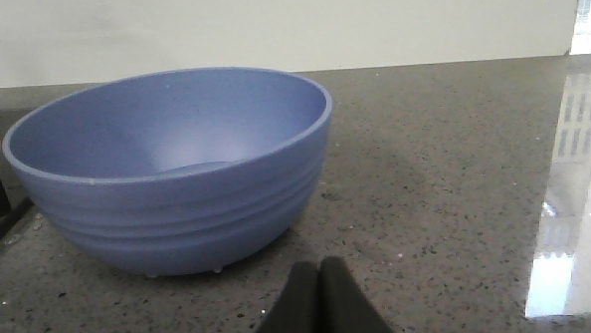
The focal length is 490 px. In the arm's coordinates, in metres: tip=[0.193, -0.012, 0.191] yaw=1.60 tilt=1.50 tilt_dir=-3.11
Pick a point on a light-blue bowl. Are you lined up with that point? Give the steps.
Light-blue bowl: pixel (100, 154)
Where the gripper would land if it went straight down: below the picture
Gap right in the picture: about -0.126 m
Gap up in the picture: about 0.166 m
Picture right, in the arm's axes = (cos(yaw), sin(yaw)) = (cos(1.60), sin(1.60)) = (-0.029, 1.000)
Picture up, in the arm's axes = (-sin(yaw), cos(yaw)) = (-1.000, -0.029)
Move = gap right * picture right + gap up * picture up = -0.126 * (-0.029, 1.000) + 0.166 * (-1.000, -0.029) = (-0.162, -0.131) m
New position = tip + move = (0.193, -0.012) + (-0.162, -0.131) = (0.031, -0.143) m
Distance to move = sqrt((-0.162)^2 + (-0.131)^2) = 0.208 m
Lined up (within 0.02 m)? 0.208 >= 0.02, so no
